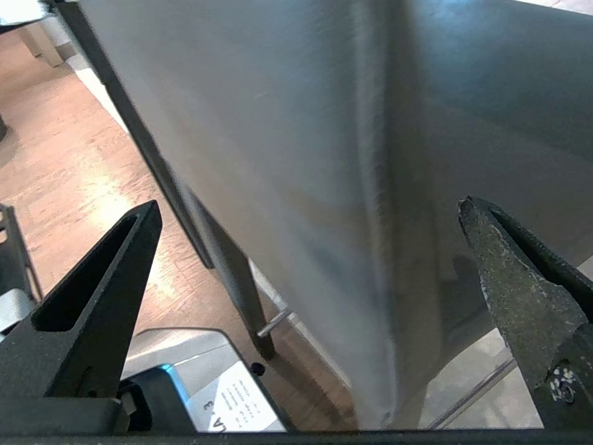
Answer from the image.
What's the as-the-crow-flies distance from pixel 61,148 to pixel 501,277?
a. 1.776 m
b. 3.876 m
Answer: a. 1.776 m
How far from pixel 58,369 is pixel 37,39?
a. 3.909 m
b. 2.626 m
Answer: b. 2.626 m
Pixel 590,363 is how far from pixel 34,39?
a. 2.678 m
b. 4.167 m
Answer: a. 2.678 m
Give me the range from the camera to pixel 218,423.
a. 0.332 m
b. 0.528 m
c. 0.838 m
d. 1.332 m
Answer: b. 0.528 m
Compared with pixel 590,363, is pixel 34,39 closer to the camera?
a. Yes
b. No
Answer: b. No
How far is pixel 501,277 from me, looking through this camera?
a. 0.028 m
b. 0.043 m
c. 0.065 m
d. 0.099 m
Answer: d. 0.099 m
